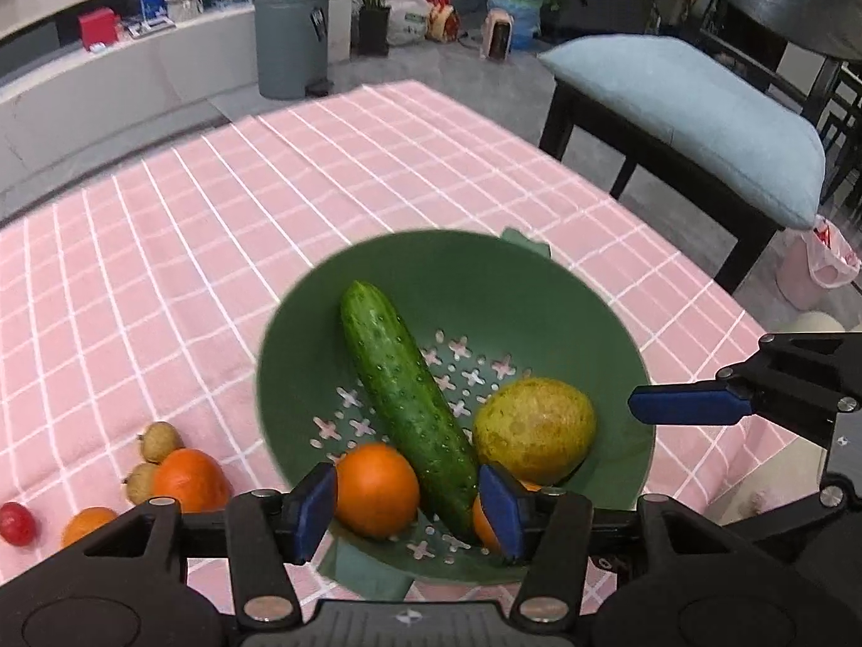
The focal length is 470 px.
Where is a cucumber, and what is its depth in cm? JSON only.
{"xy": [406, 401], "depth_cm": 23.6}
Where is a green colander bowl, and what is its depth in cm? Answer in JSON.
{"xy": [532, 294], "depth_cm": 27.6}
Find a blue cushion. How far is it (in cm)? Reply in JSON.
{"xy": [689, 112], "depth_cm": 45.2}
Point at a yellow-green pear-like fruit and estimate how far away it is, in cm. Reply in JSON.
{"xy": [535, 429], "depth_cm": 22.1}
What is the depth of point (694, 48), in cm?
63.3
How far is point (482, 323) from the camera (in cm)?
30.3
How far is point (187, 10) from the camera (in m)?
1.133
